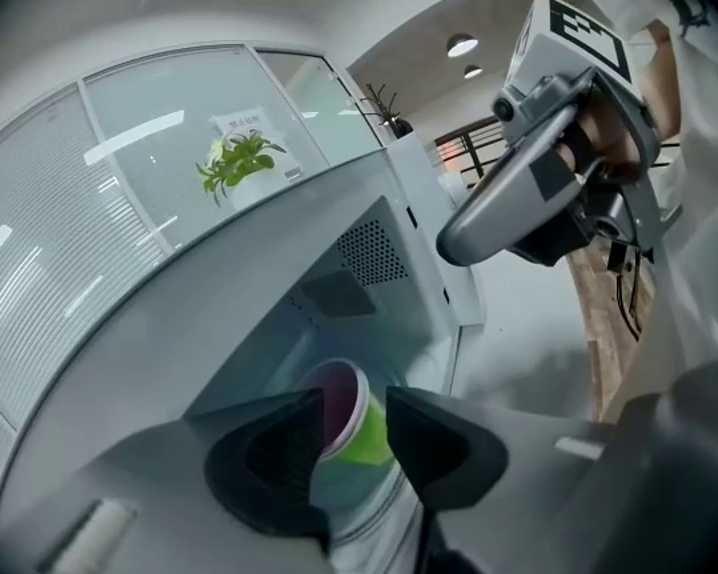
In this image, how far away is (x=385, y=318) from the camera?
25.4cm

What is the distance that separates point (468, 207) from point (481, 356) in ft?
0.695

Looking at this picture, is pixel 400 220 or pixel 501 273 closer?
pixel 400 220

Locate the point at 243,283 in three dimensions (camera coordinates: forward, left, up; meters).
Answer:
(0.061, 0.038, 0.001)

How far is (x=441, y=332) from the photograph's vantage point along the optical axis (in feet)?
0.731

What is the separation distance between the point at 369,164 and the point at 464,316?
0.219 metres

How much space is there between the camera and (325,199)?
0.316 feet

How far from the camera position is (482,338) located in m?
0.244

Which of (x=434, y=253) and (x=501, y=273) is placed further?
(x=501, y=273)

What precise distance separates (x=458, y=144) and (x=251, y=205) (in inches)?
100.93

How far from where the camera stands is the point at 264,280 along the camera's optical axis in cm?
6.8

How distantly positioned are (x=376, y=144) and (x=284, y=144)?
1.199 metres

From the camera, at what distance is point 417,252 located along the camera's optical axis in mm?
184

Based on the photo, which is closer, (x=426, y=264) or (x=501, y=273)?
(x=426, y=264)

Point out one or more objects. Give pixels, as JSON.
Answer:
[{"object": "green cup", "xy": [365, 441]}]

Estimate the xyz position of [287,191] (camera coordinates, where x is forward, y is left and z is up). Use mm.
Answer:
(78, 30, 41)

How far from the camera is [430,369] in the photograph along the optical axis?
0.207 metres

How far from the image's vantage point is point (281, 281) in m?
0.073
